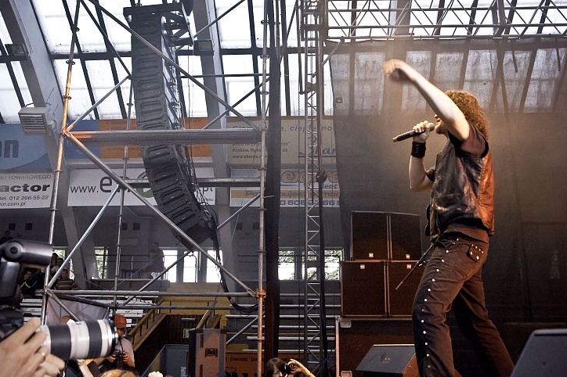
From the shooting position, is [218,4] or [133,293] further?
[218,4]

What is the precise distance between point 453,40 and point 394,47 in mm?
762

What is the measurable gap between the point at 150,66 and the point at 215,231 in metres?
2.01

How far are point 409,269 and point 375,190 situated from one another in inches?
49.6

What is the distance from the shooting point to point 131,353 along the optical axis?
564 centimetres

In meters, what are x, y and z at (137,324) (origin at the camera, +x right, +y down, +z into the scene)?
(-2.38, 2.23, 9.26)

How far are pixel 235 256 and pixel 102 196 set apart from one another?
3.58m

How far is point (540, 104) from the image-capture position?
6.99 m

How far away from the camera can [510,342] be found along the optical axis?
5721 mm

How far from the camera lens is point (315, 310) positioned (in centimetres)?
992

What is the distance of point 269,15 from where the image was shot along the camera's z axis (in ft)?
20.9

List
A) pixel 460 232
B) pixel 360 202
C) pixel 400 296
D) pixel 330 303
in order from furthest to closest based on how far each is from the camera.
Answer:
pixel 330 303 → pixel 360 202 → pixel 400 296 → pixel 460 232

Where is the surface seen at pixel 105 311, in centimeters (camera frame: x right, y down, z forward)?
(-250, 173, 795)

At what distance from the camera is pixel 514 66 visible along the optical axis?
7.14m

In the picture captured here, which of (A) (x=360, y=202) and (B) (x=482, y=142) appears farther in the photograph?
(A) (x=360, y=202)

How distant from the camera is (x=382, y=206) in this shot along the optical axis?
6.78m

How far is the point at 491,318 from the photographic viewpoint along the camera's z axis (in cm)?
608

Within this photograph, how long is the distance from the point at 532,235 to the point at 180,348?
5043 mm

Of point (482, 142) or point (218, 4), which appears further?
point (218, 4)

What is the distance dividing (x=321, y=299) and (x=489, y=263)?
6.46ft

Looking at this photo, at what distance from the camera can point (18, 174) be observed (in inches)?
510

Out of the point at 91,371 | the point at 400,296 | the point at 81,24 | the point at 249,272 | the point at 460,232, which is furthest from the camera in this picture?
the point at 249,272

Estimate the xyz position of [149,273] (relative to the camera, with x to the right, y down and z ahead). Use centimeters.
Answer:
(-327, 208, 1393)
